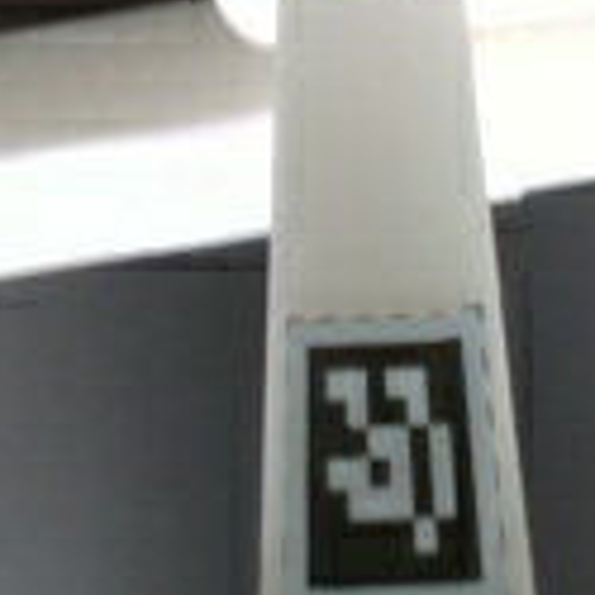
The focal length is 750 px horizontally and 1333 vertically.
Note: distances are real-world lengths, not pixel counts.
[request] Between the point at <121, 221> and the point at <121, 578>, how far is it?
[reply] 137 mm
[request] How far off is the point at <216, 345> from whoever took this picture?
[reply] 248 mm
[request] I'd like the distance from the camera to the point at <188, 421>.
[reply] 263 mm
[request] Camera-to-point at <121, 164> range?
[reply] 183 mm
